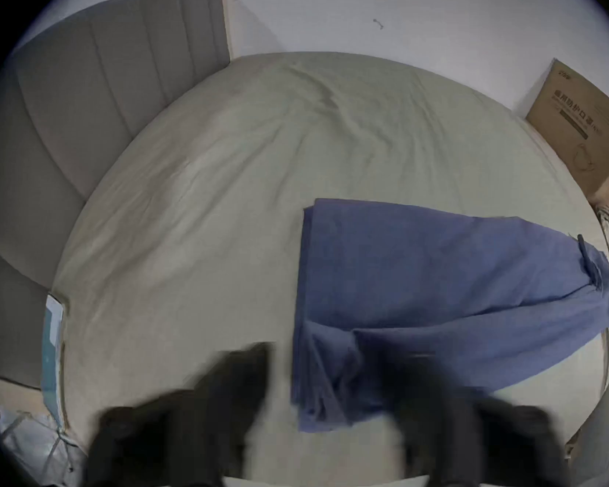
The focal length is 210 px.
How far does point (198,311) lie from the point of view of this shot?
14.4 cm

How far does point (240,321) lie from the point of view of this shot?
14.0 cm

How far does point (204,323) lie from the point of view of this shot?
14.0 cm

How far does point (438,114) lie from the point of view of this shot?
31.0 cm

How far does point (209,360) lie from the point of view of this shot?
12.6 cm

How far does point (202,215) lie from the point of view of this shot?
19.0 cm

